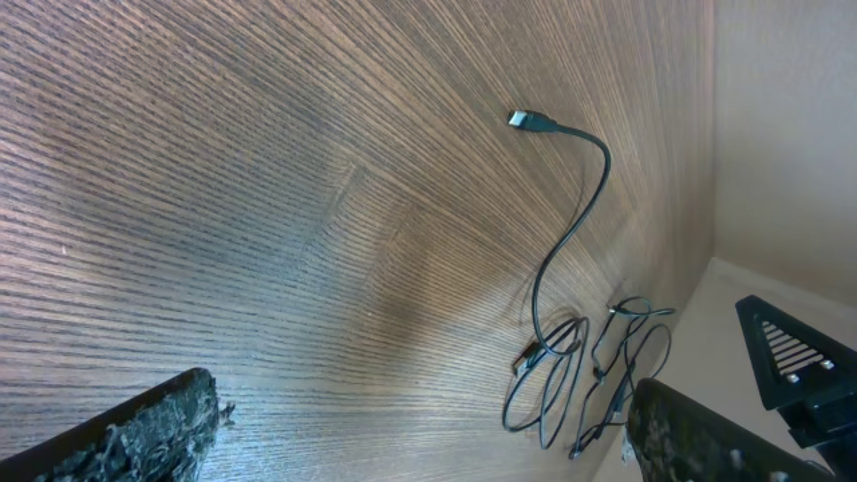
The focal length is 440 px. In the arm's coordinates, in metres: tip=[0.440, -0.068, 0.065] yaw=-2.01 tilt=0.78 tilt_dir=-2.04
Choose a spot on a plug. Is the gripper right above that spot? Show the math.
Plug: pixel (528, 121)
Where the gripper would land: (260, 264)
Error right in the image ≈ 0.146 m
Error up in the image ≈ 0.027 m
Image right, in the arm's axes = (cos(yaw), sin(yaw)) = (cos(-2.01), sin(-2.01)) = (-0.425, -0.905)
Image up, in the arm's axes = (-sin(yaw), cos(yaw)) = (0.905, -0.425)
Move = error right × image right + error up × image up = 0.146 × (-0.425, -0.905) + 0.027 × (0.905, -0.425) = (-0.038, -0.144) m
New position = tip + move = (0.440, -0.068) + (-0.038, -0.144) = (0.402, -0.212) m
Distance to move = √((-0.038)² + (-0.144)²) = 0.149 m
Lined up (within 0.02 m)? 0.149 ≥ 0.02, so no
